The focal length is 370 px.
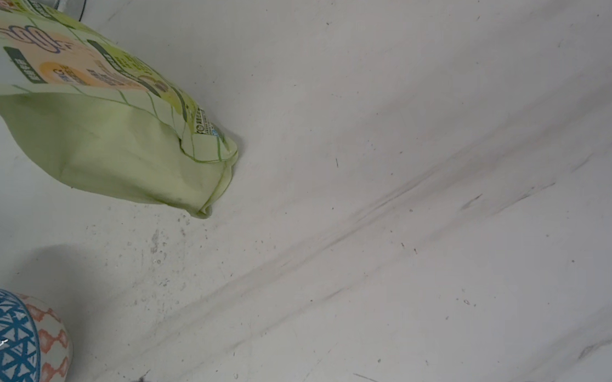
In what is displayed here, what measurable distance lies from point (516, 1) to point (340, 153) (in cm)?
16.5

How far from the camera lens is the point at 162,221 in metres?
0.339

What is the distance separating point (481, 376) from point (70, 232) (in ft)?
1.242

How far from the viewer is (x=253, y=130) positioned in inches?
12.62

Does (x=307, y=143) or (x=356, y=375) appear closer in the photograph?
(x=356, y=375)

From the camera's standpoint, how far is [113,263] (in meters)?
0.352

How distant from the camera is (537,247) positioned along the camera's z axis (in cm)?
23.0

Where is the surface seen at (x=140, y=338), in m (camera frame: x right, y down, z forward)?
(-0.141, 0.119, 0.329)

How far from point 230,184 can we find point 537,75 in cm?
24.8

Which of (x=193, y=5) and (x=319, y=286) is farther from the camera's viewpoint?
(x=193, y=5)

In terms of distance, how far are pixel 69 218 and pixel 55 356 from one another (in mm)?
124

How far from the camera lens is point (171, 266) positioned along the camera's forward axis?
328mm

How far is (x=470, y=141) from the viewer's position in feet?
0.837

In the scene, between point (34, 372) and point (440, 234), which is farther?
point (34, 372)

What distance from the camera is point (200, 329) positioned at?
1.014 feet

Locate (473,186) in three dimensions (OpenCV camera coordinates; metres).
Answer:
(0.118, -0.003, 0.250)

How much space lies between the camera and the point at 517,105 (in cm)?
24.7

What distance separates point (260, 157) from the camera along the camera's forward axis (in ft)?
1.030

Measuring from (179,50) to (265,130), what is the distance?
12.6cm

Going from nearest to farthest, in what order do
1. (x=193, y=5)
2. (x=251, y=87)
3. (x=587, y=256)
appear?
(x=587, y=256) < (x=251, y=87) < (x=193, y=5)

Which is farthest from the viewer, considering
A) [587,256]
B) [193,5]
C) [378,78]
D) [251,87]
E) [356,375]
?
[193,5]

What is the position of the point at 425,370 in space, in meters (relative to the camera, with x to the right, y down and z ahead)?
(0.082, 0.114, 0.244)

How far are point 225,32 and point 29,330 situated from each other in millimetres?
283
